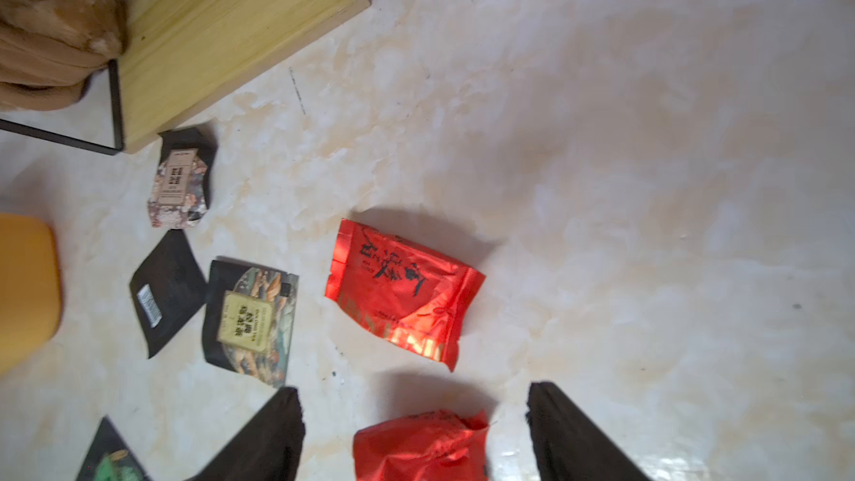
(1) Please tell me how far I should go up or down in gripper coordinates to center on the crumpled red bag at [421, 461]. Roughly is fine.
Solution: Go 9 cm down.
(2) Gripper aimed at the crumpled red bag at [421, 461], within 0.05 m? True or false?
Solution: false
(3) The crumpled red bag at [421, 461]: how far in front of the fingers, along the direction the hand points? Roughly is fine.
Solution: Close to 4 cm.
